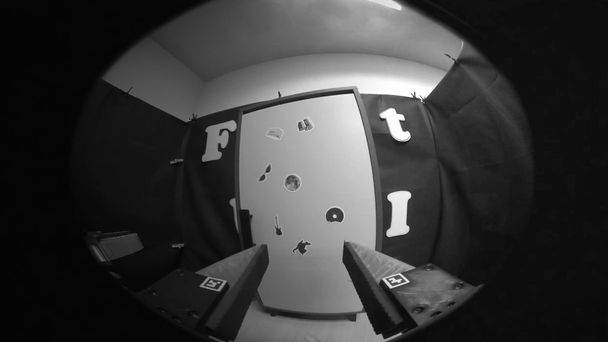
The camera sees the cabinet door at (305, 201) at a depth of 36.4 cm.
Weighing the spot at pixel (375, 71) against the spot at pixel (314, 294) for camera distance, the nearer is the spot at pixel (314, 294).
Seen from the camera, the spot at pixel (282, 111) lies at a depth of 43.5 cm.
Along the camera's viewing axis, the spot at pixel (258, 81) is 143.3 cm out.
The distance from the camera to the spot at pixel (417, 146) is 81.8 cm.
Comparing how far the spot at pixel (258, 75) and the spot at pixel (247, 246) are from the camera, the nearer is the spot at pixel (247, 246).
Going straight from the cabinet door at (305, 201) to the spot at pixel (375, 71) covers 168.9 cm.
